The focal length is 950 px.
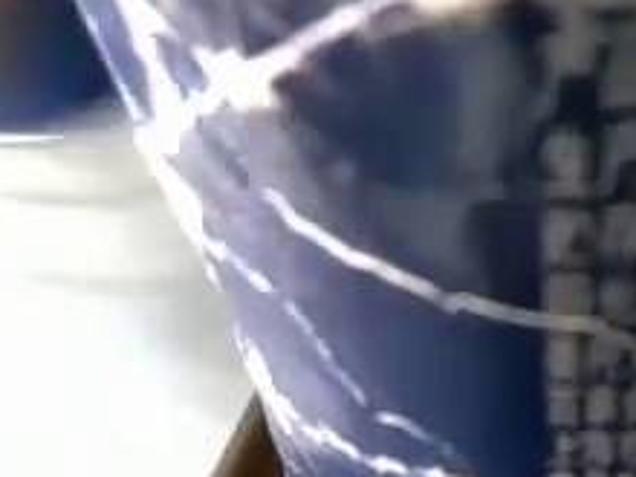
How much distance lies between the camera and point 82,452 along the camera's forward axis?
0.27 metres

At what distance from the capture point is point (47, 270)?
318 millimetres

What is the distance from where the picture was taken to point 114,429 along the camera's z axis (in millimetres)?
270

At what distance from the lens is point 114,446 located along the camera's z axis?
0.871 ft

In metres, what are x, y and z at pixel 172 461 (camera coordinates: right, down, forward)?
(-0.038, 0.060, 0.259)

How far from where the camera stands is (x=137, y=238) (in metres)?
0.32

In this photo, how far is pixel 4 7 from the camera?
0.17 meters

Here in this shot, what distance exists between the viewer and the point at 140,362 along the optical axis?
0.28 meters

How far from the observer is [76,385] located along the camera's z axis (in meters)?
0.28

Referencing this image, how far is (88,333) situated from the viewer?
29.6cm
